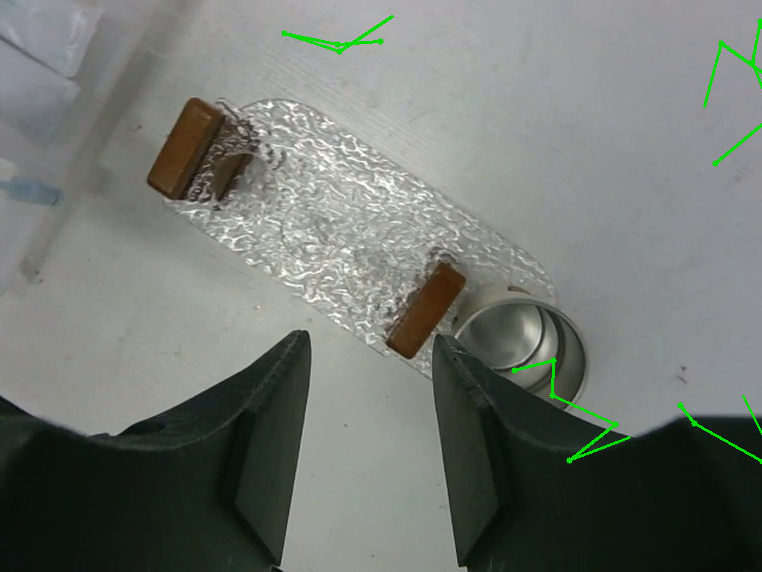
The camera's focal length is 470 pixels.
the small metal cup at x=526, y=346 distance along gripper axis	10.5 cm
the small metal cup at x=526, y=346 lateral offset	Right: 11.1 cm
